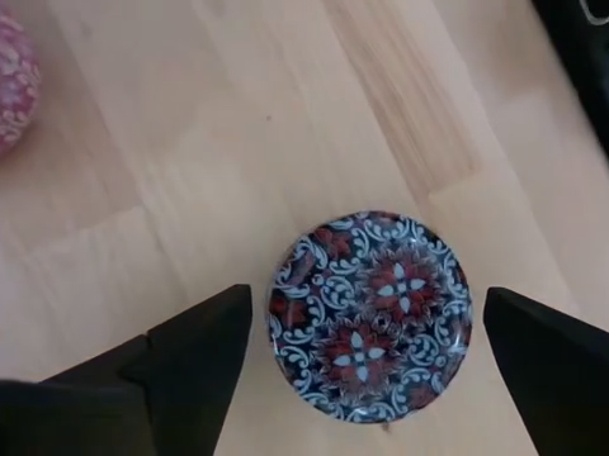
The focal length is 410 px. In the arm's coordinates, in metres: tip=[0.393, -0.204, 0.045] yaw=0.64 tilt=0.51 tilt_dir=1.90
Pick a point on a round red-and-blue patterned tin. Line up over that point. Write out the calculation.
Round red-and-blue patterned tin: pixel (371, 314)
Spot straight below the gripper: (361, 302)
Gap right in the picture ~ 0.003 m
Gap up in the picture ~ -0.003 m
Picture right, in the arm's axes = (cos(yaw), sin(yaw)) = (cos(0.64), sin(0.64)) = (0.802, 0.597)
Picture up, in the arm's axes = (-sin(yaw), cos(yaw)) = (-0.597, 0.802)
Move = gap right * picture right + gap up * picture up = 0.003 * (0.802, 0.597) + (-0.003) * (-0.597, 0.802) = (0.004, -0.001) m
Goal = tip + move = (0.393, -0.204) + (0.004, -0.001) = (0.397, -0.205) m
Length of the move = sqrt(0.004**2 + (-0.001)**2) = 0.004 m
Already lined up (within 0.02 m)? 0.004 < 0.02, so yes
